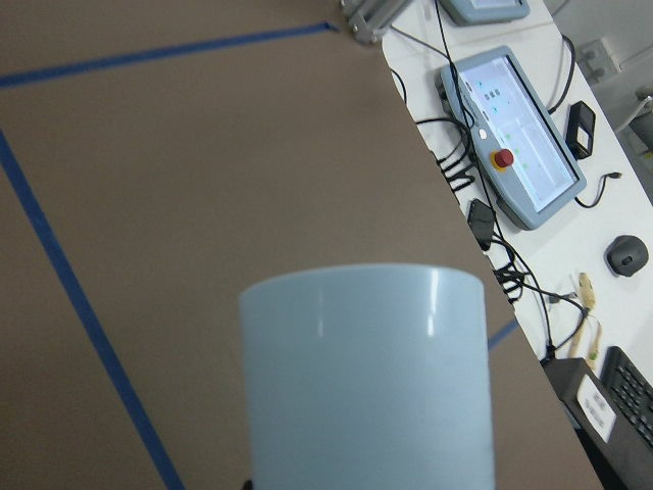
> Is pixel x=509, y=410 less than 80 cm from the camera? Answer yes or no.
yes
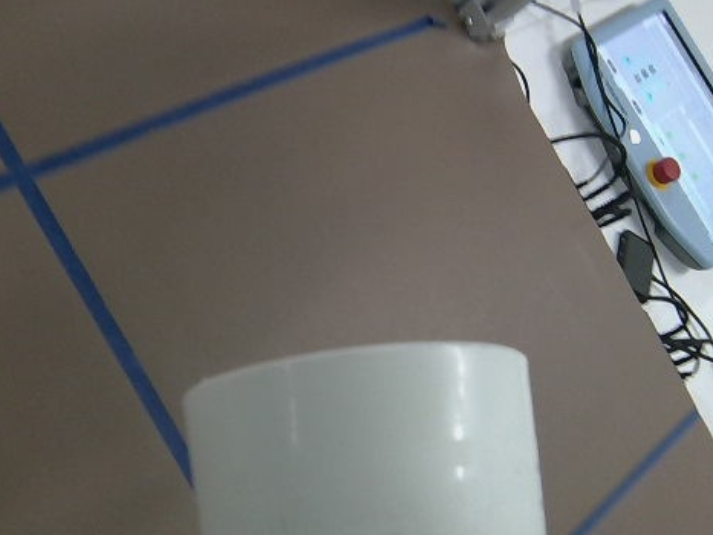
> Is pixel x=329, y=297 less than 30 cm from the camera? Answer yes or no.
no
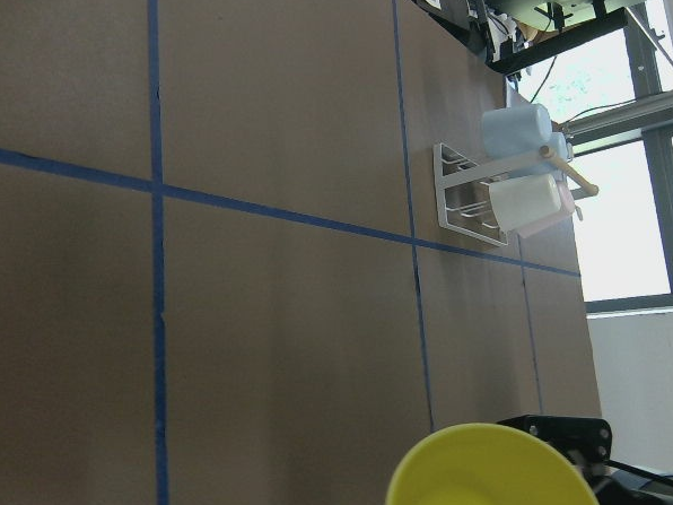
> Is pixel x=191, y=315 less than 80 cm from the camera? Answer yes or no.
yes
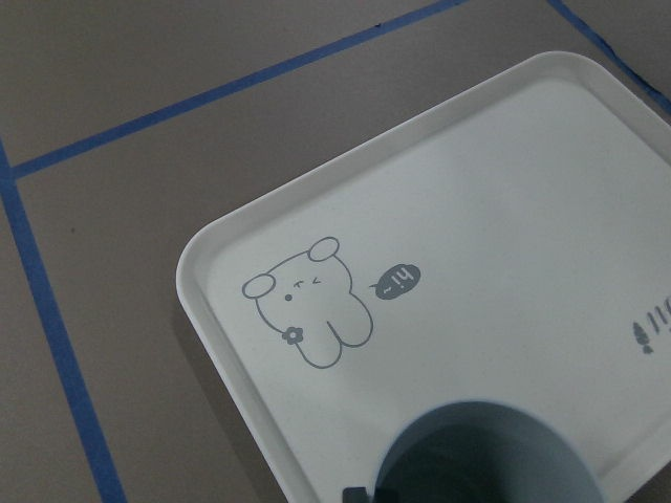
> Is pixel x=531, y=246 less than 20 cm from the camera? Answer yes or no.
no
